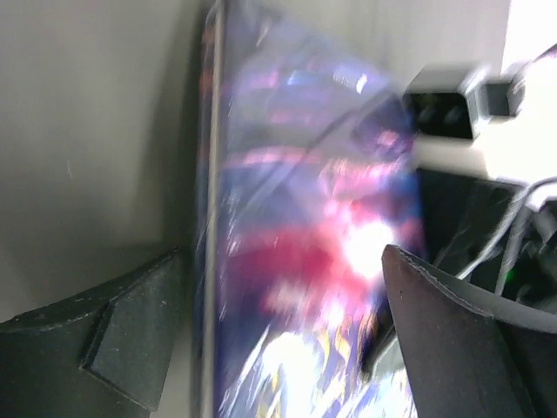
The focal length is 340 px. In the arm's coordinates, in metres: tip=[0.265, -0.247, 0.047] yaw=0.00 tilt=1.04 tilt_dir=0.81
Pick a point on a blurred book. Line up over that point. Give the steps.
Blurred book: at (305, 226)
Where the gripper would land: (285, 253)
Error right in the image ≈ 0.005 m
Error up in the image ≈ 0.012 m
Image right, in the arm's axes = (cos(yaw), sin(yaw)) = (cos(0.00), sin(0.00)) = (1.000, 0.000)
Image up, in the arm's axes = (-sin(yaw), cos(yaw)) = (0.000, 1.000)
Move = error right × image right + error up × image up = 0.005 × (1.000, 0.000) + 0.012 × (0.000, 1.000) = (0.005, 0.012) m
Target = tip + move = (0.265, -0.247) + (0.005, 0.012) = (0.270, -0.235) m
Distance to move = √(0.005² + 0.012²) = 0.013 m
Lined up before moving (within 0.02 m)? 0.013 < 0.02, so yes
